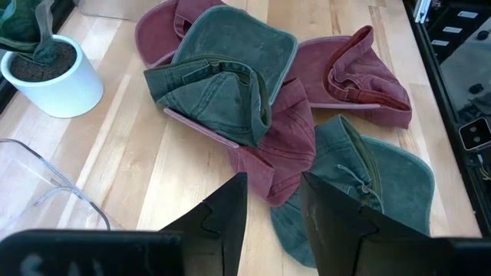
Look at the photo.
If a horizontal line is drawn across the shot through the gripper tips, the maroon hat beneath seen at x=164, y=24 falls above it.
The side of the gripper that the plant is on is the left.
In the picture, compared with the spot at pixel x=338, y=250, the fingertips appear higher.
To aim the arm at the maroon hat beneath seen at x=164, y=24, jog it 6.5 inches to the left and 4.0 inches up.
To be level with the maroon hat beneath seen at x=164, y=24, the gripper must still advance 16.0 inches.
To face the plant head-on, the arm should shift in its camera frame up.
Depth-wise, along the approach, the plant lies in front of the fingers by 7.0 inches.
